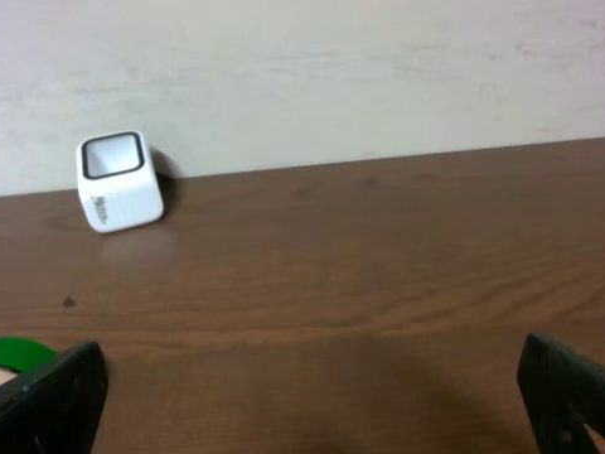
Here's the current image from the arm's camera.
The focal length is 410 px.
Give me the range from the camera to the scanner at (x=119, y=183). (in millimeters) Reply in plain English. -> The picture puts the scanner at (x=119, y=183) at a depth of 468 mm.
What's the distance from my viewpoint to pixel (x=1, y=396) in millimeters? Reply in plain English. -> From the lens, pixel (x=1, y=396) is about 69 mm away.
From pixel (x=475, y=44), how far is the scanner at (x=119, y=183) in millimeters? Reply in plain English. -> Going straight from pixel (x=475, y=44) to the scanner at (x=119, y=183) covers 473 mm.
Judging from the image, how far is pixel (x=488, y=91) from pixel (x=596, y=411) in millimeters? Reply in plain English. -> Pixel (x=488, y=91) and pixel (x=596, y=411) are 566 mm apart.
